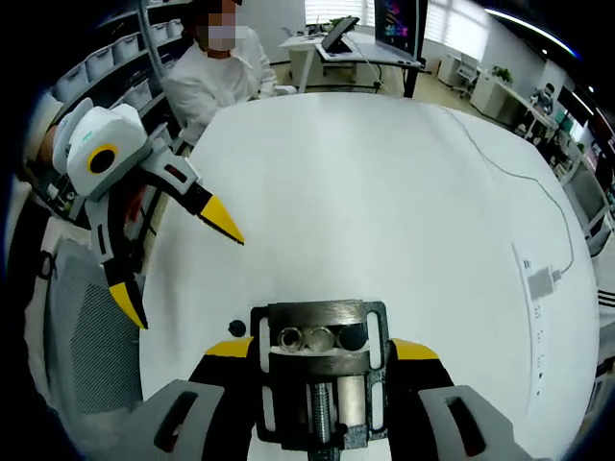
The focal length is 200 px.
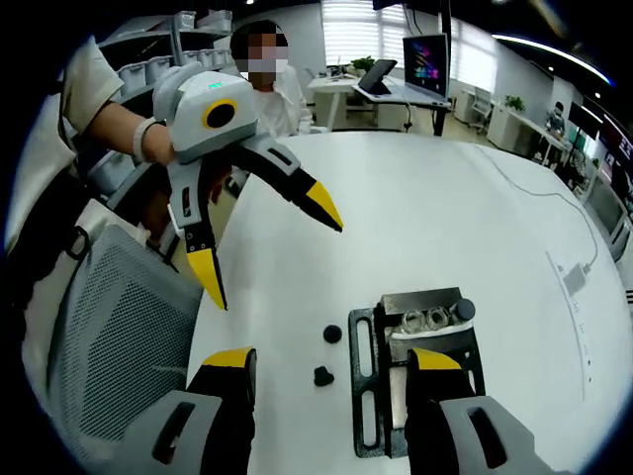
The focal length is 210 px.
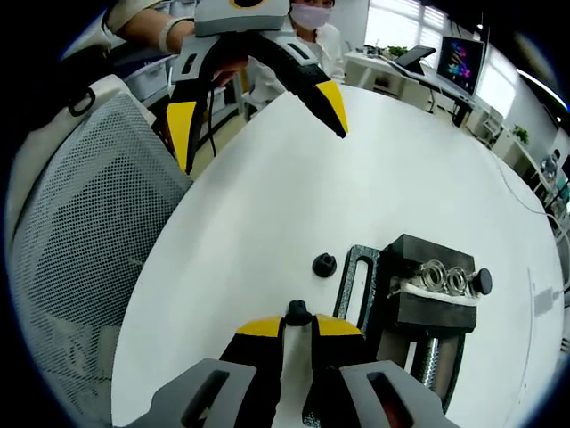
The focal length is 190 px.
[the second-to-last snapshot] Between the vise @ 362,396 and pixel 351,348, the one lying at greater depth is pixel 351,348.
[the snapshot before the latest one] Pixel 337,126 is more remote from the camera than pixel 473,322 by 88.4 inches.
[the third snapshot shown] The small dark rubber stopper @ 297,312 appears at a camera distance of 4.7 inches.
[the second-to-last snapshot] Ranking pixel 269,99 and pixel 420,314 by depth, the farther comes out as pixel 269,99.
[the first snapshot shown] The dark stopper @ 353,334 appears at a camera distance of 5.1 inches.
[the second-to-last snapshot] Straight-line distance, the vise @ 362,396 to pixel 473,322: 5.8 inches.
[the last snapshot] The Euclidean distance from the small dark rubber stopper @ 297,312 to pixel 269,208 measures 3.9 inches.
